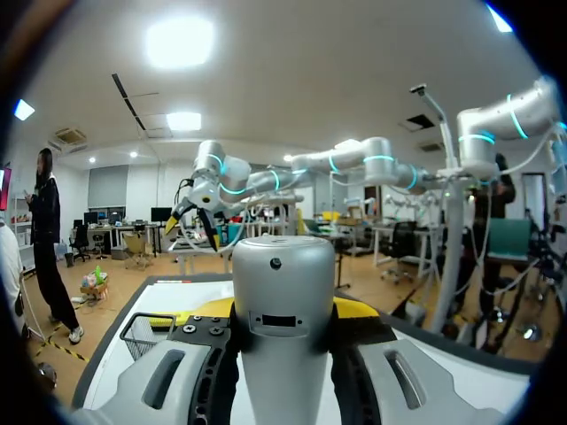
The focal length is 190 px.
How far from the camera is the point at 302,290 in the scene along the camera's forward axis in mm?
73

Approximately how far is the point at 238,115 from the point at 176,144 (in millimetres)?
1715

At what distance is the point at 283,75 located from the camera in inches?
69.36

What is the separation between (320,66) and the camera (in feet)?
5.129

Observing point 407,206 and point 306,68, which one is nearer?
point 306,68

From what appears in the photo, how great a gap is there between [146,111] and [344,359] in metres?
3.402

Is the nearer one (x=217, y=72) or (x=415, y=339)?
(x=415, y=339)

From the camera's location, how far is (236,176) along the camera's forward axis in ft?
2.061

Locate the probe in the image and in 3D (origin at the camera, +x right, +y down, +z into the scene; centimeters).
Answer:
[281, 310], at (-0.3, 3.8, 7.2)

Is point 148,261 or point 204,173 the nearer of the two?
point 204,173

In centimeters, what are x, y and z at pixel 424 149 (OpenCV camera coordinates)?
(329.0, -168.3, 340.7)

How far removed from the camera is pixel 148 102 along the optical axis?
173.7cm

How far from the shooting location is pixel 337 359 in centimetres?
6.1

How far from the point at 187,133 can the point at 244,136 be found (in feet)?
4.017

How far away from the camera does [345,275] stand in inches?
110.96

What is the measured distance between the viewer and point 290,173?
2.700ft

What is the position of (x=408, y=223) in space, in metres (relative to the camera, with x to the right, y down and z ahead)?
(1.809, 0.068, 2.398)

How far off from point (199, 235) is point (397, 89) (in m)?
2.913
